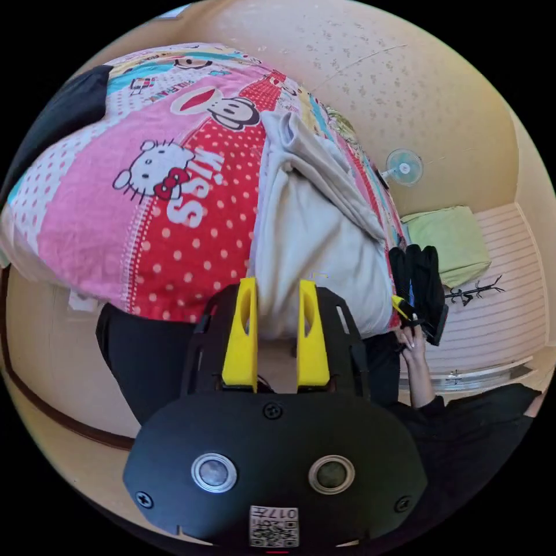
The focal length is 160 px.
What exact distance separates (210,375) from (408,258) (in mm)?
795

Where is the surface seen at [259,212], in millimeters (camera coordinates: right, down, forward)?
(-25, -80, 175)

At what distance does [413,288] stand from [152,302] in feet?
2.545

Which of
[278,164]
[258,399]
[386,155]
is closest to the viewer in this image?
[258,399]

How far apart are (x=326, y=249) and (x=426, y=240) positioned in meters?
2.279

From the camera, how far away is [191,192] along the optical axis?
128 mm

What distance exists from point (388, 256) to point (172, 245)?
71.1 centimetres

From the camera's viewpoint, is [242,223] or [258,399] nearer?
[258,399]

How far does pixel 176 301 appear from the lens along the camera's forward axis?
5.31 inches

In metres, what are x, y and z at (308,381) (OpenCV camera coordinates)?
(0.012, 0.041, 0.061)

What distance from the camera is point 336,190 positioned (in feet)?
0.916

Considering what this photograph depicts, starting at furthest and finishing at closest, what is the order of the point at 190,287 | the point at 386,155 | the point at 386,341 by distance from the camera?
the point at 386,155 > the point at 386,341 > the point at 190,287

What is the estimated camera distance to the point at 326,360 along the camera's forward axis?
0.069 m

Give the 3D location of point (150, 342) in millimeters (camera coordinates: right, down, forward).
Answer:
(-121, 55, 117)

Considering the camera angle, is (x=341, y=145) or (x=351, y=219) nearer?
(x=351, y=219)

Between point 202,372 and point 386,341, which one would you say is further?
point 386,341

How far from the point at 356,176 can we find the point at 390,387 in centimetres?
85.8

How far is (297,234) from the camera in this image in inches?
8.18

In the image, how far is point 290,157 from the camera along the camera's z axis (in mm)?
204

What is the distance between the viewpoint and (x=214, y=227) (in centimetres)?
14.1

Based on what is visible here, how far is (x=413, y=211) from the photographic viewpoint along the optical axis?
5.589 ft

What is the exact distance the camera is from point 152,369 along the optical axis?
0.364ft

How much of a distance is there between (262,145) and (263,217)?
0.564 feet
